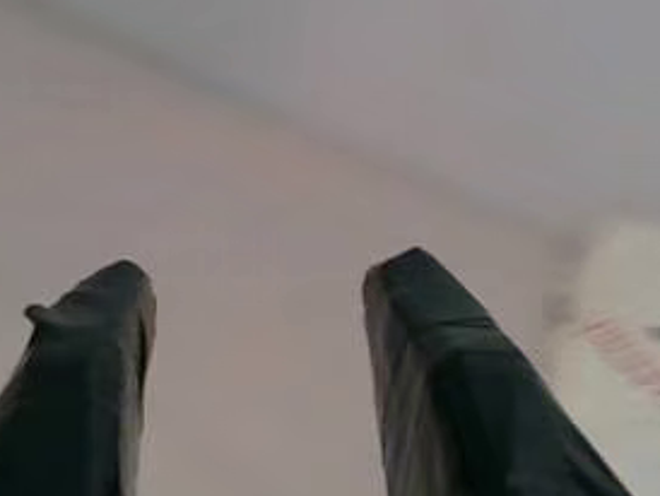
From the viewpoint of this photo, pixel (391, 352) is 9 cm away.
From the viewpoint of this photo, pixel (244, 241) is 91 cm away.
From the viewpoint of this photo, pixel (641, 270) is 103 cm away.
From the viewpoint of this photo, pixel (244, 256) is 89 cm away.
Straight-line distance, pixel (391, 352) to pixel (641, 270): 98 cm.
